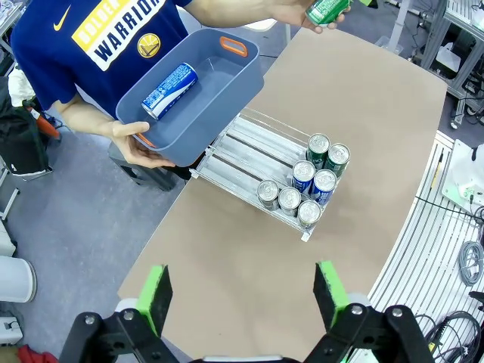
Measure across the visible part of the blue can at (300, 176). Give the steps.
Real size ≈ 4.4 cm
Opposite edges: (292, 174), (311, 179)
Size in the image = sqrt((311 - 292)^2 + (179 - 174)^2) = 20 px
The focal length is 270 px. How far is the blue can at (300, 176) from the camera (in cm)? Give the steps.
Distance = focal length * real size / size in the image = 270 * 4.4 / 20 = 59.4 cm
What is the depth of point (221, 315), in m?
0.664
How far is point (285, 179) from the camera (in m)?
0.741
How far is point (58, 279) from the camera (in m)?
1.658
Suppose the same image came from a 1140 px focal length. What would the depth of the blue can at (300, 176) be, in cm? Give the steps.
Distance = focal length * real size / size in the image = 1140 * 4.4 / 20 = 250.8 cm
